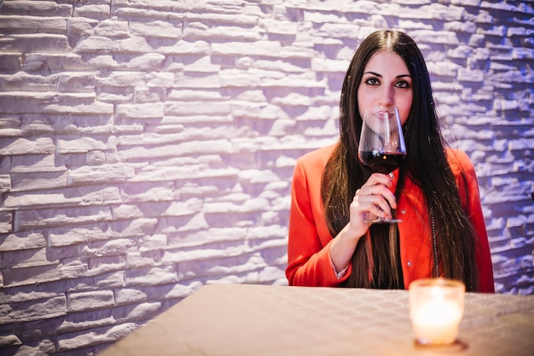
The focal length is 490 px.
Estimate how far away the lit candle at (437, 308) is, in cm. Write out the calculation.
Opposite edges: (437, 278), (437, 345)
Real span ≈ 10.2 cm
Apparent span = 345 - 278 = 67 px
Depth = focal length * real span / apparent span = 490 * 10.2 / 67 = 74.6 cm
